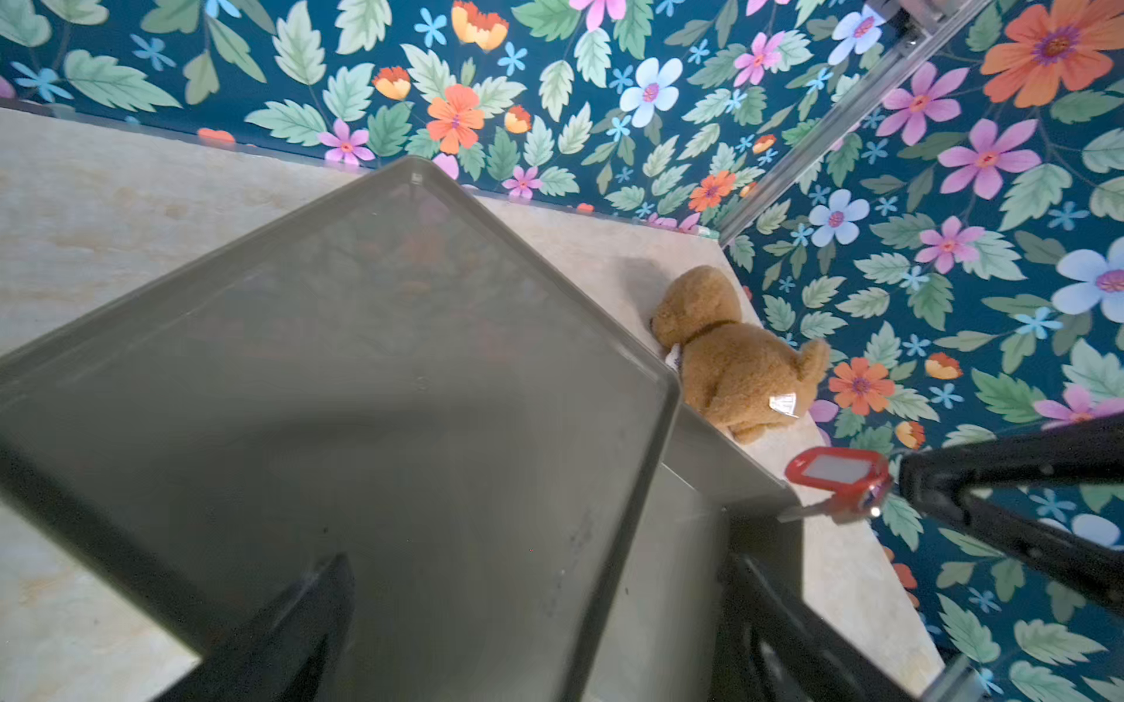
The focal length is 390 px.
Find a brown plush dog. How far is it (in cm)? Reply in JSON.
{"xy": [736, 365], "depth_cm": 46.7}
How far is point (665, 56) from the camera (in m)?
0.507
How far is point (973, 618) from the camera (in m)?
0.550
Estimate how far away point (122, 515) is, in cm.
11.0
